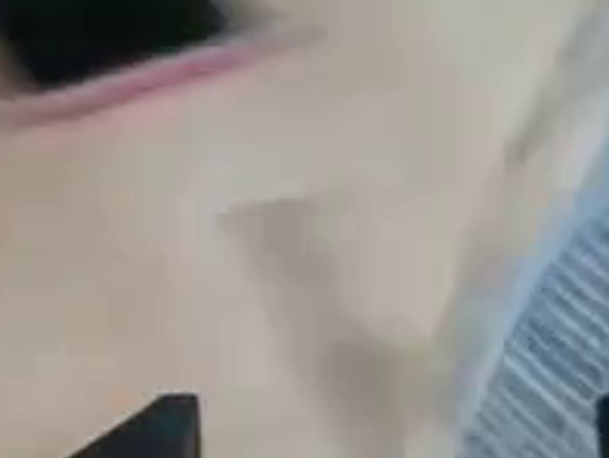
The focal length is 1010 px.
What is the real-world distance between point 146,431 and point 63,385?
11.3 centimetres

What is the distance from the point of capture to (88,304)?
21.4 cm

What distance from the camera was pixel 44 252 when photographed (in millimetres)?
223

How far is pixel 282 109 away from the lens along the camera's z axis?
0.879 ft

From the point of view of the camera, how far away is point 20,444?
18.9cm

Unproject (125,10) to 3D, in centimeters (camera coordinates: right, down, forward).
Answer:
(-5.1, -6.2, 29.0)

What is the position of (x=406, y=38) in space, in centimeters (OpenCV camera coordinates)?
(3.0, -5.6, 29.7)

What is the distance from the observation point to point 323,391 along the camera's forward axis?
0.674ft

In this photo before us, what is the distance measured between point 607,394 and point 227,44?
19.9cm

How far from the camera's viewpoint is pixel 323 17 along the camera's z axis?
0.985 ft

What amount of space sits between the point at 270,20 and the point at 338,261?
0.314 feet

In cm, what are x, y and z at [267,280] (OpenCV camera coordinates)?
(-0.8, 1.2, 22.5)

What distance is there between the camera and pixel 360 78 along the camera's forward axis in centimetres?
28.0

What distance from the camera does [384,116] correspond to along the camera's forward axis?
0.271 m

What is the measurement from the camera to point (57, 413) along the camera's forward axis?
19.5 cm
